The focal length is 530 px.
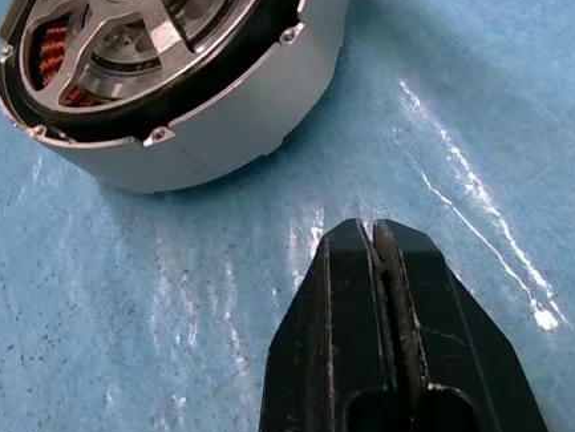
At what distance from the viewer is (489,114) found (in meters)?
0.121

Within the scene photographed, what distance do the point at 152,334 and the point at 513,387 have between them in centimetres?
9.3

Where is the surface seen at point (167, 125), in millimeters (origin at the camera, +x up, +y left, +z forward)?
(19, 25, 111)

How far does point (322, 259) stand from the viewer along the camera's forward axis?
3.11 inches

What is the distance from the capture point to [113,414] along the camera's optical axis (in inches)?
5.04

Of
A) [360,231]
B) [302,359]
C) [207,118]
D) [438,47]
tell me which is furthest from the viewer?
[438,47]

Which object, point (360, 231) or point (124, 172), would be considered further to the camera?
point (124, 172)

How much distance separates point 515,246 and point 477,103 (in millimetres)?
36

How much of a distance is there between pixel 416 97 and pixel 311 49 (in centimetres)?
3.2

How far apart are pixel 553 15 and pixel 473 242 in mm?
62

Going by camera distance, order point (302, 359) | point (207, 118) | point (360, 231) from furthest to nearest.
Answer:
1. point (207, 118)
2. point (360, 231)
3. point (302, 359)

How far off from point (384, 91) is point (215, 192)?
0.167 feet

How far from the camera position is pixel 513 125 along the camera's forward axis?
11.8 centimetres

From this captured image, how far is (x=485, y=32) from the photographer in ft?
0.421

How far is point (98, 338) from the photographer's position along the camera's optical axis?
0.447 ft

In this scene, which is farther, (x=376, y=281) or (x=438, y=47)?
(x=438, y=47)

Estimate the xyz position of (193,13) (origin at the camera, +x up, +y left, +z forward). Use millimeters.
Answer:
(47, 22, 121)

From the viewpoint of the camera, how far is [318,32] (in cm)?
11.4

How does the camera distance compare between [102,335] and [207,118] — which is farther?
[102,335]

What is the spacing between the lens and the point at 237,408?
118mm

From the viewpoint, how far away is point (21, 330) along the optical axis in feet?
0.477

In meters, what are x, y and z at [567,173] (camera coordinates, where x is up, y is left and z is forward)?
(0.009, -0.061, 0.111)
